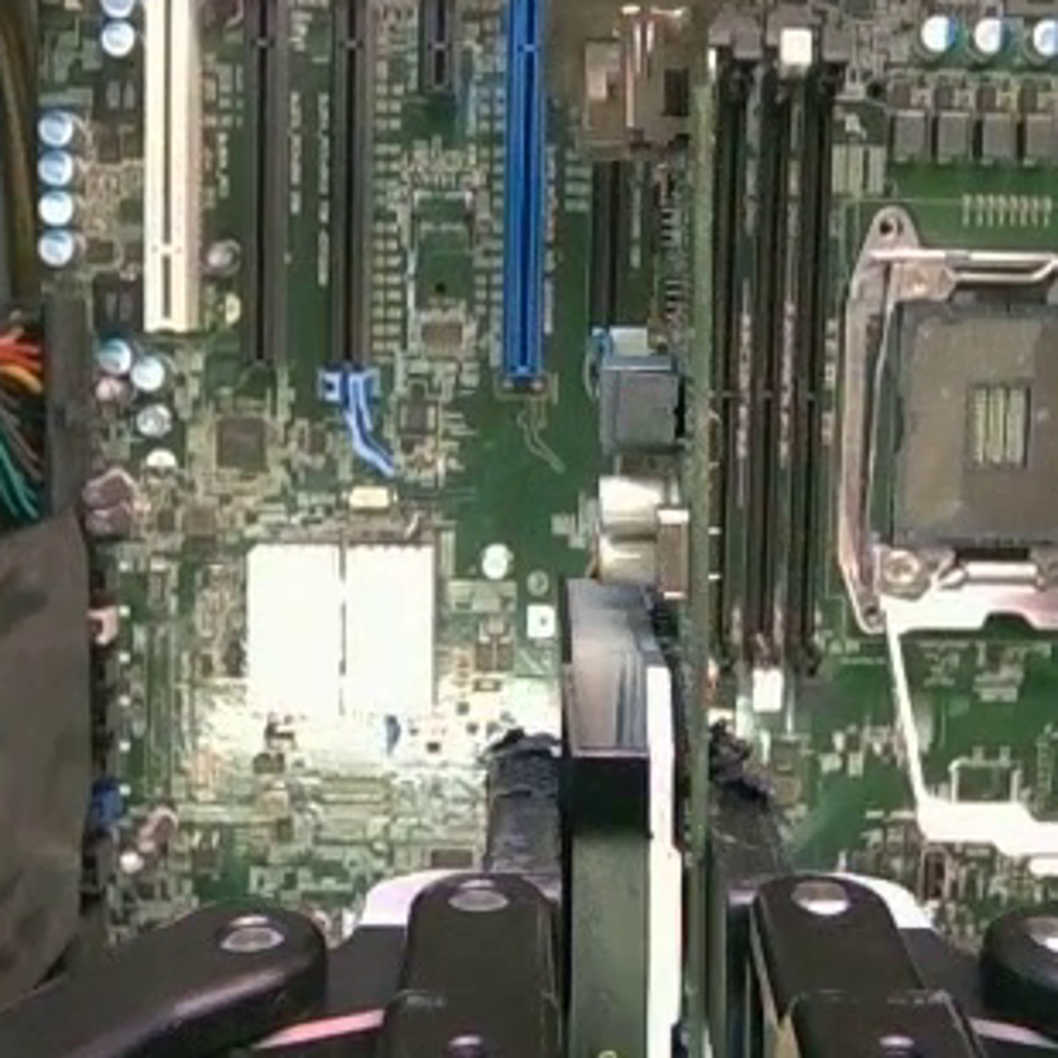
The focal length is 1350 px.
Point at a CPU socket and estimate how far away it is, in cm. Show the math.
Location: (994, 368)
Edges: (994, 613), (1002, 250)
Span in pixels = sqrt((1002 - 994)**2 + (613 - 250)**2) = 363 px
True span ~ 8.7 cm
Depth = focal length * true span / span in pixels = 1350 * 8.7 / 363 = 32.4 cm
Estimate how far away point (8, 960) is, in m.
0.266
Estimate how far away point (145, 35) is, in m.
0.311
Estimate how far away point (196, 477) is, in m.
0.322
